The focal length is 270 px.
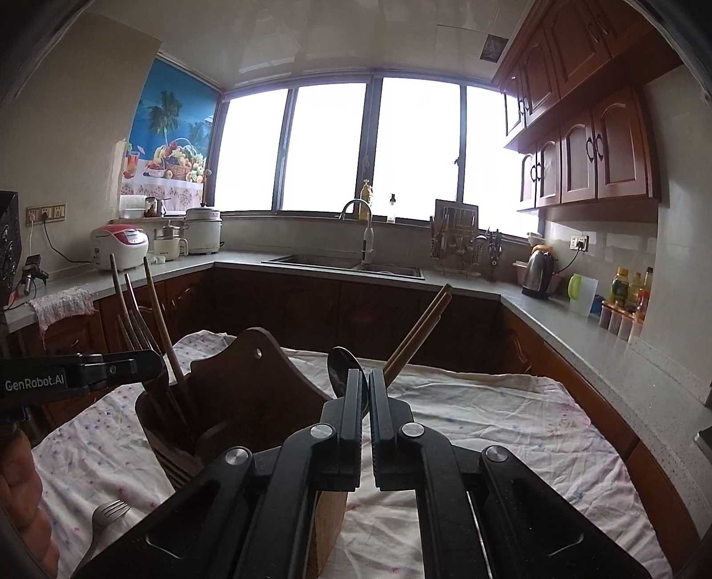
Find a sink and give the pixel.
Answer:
(343, 263)

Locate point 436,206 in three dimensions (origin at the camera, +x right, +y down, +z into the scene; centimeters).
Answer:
(42.5, -56.1, 144.5)

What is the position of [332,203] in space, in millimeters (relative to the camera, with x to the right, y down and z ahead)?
(-211, -735, 1882)

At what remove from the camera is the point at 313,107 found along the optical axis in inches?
67.42

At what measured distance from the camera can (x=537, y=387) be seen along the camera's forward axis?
16.58 inches

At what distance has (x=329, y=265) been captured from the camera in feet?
4.878

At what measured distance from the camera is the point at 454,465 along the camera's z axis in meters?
0.061

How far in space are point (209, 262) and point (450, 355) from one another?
4.175 feet

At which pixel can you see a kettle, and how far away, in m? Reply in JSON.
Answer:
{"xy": [539, 270], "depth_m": 1.085}

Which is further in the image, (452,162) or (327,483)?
(452,162)

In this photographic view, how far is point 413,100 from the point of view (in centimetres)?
158.3

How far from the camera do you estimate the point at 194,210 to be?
1445 mm

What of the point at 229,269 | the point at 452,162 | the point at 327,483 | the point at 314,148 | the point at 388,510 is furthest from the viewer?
the point at 314,148

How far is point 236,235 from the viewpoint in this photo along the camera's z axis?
1864 millimetres

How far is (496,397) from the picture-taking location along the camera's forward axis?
0.412 metres

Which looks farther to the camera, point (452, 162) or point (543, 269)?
point (452, 162)

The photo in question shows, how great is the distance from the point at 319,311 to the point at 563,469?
1.132 meters

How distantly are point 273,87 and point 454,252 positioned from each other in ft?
6.473

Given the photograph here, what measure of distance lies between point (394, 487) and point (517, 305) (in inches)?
40.58

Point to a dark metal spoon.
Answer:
(343, 368)
